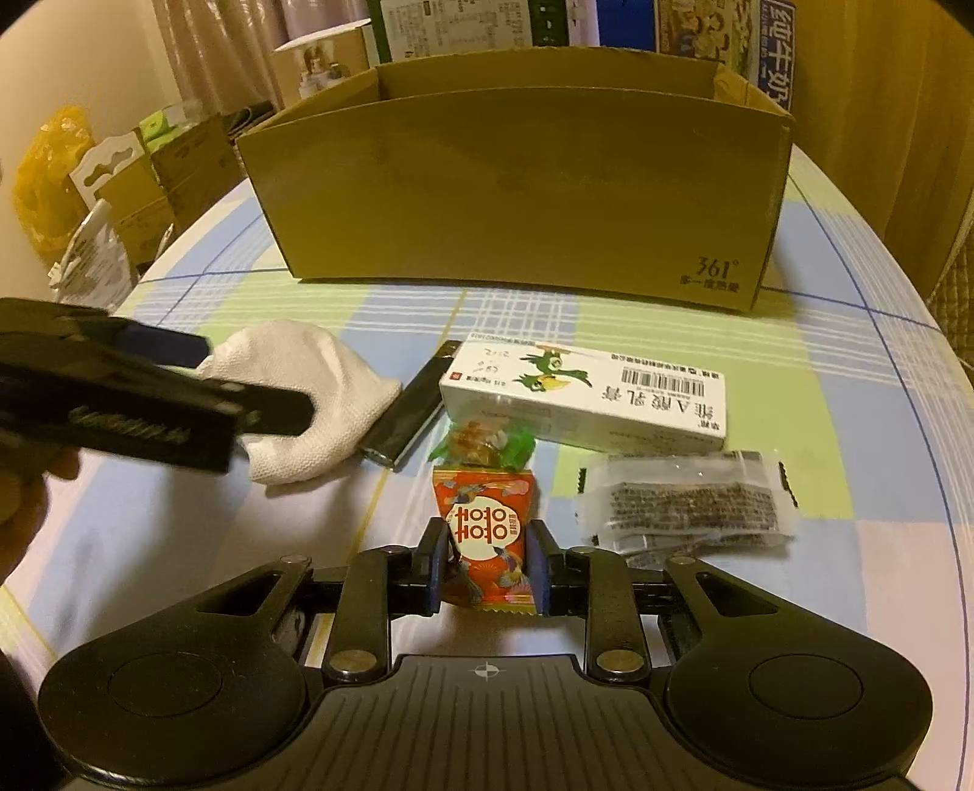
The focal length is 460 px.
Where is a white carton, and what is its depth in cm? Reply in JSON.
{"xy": [593, 399], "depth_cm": 18.9}
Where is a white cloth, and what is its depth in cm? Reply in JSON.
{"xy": [282, 353], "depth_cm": 20.0}
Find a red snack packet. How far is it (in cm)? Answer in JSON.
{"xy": [485, 506], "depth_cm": 14.8}
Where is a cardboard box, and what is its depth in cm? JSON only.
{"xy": [600, 168], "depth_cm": 20.5}
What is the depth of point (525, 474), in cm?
16.2
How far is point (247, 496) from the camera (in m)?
0.21
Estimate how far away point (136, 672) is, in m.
0.04
